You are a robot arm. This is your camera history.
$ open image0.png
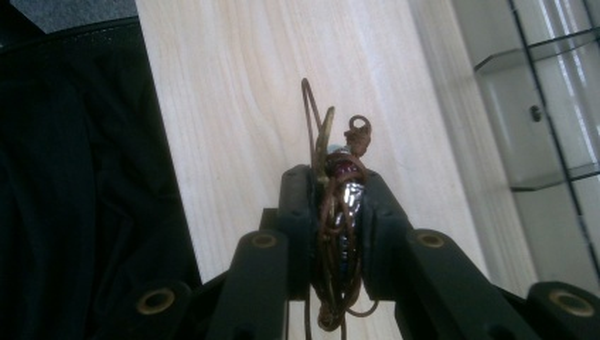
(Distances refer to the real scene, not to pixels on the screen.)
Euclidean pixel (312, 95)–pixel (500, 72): 9.6 centimeters
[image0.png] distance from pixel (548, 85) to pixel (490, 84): 2.8 centimeters
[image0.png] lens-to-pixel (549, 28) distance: 15.5 centimeters
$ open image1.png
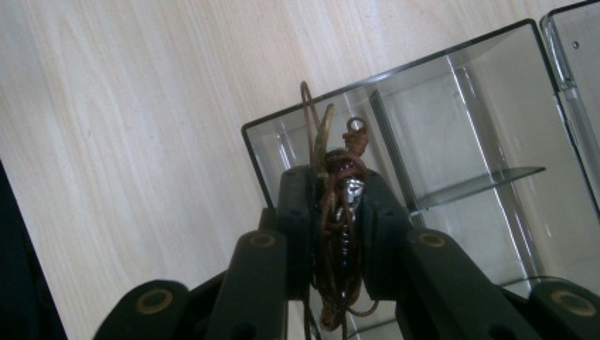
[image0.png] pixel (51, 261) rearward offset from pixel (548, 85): 6.3 centimeters
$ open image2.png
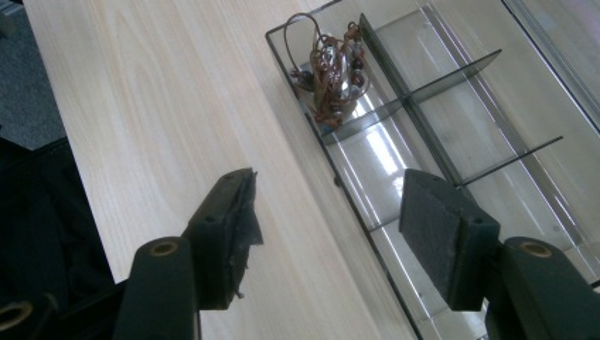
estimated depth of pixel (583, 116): 18.6 centimeters
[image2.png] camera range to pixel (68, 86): 22.6 centimeters
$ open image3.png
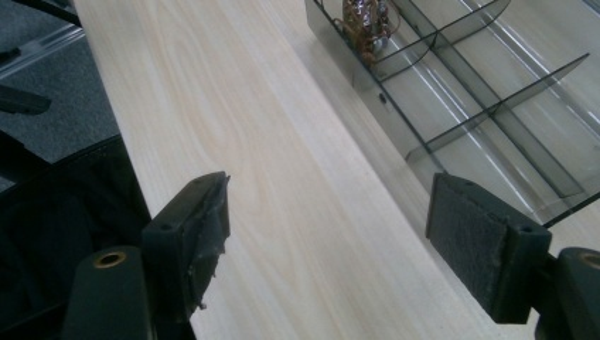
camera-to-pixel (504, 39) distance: 21.0 centimeters
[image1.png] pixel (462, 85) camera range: 16.4 centimeters
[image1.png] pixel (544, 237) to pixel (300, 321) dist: 14.2 centimeters
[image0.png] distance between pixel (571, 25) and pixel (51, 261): 34.7 centimeters
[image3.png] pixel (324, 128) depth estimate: 20.4 centimeters
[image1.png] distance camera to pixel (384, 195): 8.5 centimeters
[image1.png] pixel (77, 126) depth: 17.9 centimeters
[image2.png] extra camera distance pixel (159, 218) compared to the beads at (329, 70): 2.7 centimeters
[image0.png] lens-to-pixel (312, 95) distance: 15.7 centimeters
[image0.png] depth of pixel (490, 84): 15.4 centimeters
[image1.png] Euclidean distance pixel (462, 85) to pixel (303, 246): 13.6 centimeters
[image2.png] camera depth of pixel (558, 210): 17.9 centimeters
